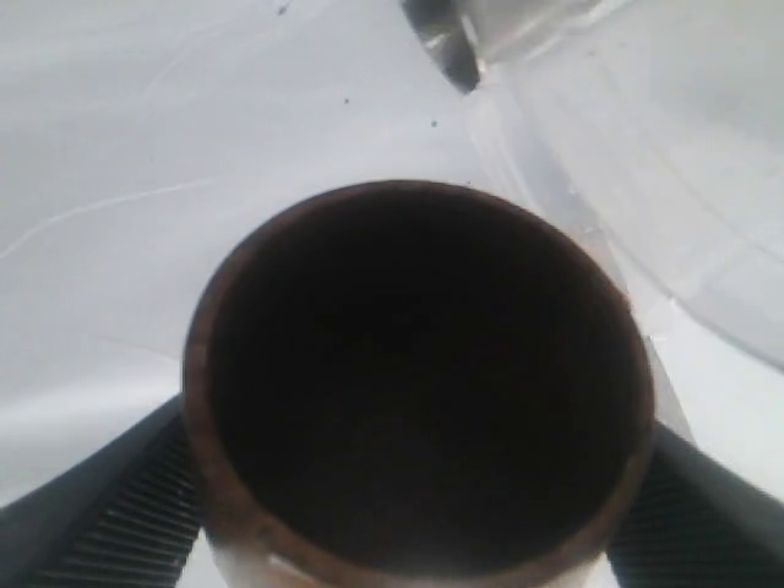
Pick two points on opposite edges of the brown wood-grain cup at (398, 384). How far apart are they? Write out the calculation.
Actual size ≈ 6.9 cm
Edges: (185, 384), (652, 384)
Size in the image = 652 - 185 = 467 px
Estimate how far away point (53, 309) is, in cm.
57.7
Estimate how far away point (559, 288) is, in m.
0.107
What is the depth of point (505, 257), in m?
0.112
